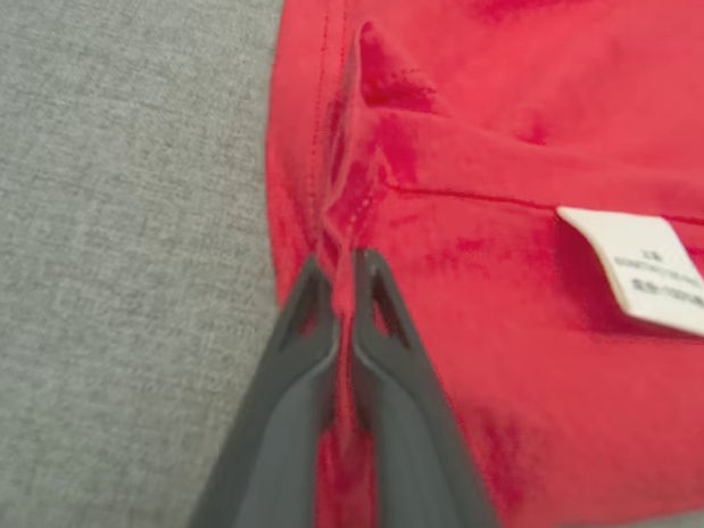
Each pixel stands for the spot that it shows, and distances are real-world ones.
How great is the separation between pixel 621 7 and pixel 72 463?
0.21 meters

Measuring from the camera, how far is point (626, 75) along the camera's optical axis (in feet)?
0.55

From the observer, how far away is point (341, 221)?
0.360 feet

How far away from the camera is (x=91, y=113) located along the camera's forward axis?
0.11 meters

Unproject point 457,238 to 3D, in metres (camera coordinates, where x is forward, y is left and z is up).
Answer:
(0.122, -0.023, 0.006)

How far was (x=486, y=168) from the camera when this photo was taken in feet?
0.42

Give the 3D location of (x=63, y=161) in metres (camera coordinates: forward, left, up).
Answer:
(0.107, 0.058, 0.021)

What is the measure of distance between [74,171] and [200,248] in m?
0.03

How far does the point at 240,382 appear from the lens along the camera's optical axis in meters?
0.10

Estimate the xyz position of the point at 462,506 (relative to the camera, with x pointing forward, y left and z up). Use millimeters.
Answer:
(63, -12, -27)

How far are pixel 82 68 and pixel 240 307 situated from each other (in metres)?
0.07

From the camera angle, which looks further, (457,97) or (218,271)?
(457,97)

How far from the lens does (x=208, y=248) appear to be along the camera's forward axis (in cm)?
10.6

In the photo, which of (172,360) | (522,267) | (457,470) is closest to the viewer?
(457,470)

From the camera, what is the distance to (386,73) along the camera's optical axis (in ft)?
0.44

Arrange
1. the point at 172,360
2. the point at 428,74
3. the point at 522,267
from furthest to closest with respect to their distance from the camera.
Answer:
the point at 428,74 > the point at 522,267 > the point at 172,360

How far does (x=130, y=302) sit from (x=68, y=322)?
0.035 feet

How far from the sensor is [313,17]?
14.3 cm

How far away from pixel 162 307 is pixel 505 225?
0.247ft

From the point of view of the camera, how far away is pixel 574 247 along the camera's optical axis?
0.13m

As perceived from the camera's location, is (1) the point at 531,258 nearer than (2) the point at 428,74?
Yes

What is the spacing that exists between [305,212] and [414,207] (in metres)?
0.03

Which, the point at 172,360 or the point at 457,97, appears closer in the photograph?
the point at 172,360
